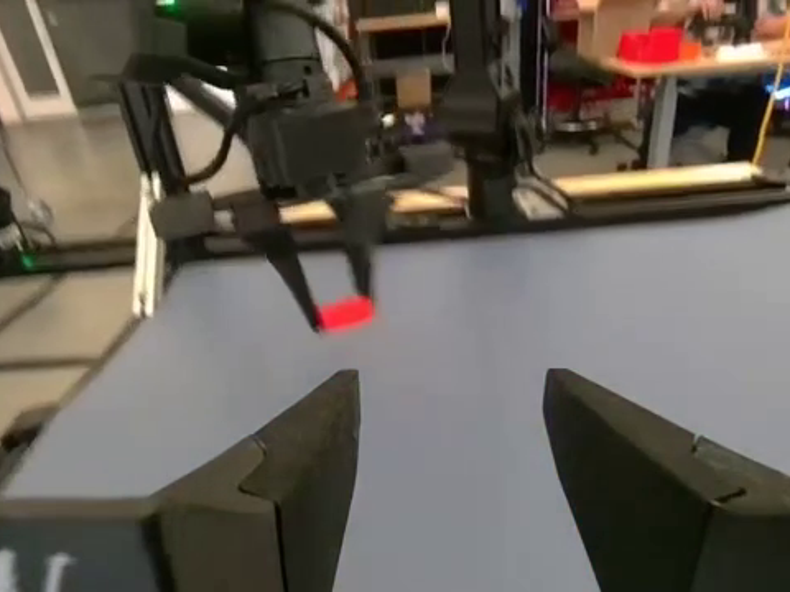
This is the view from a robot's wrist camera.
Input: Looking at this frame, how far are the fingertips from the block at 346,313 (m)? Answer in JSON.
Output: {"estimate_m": 0.249}
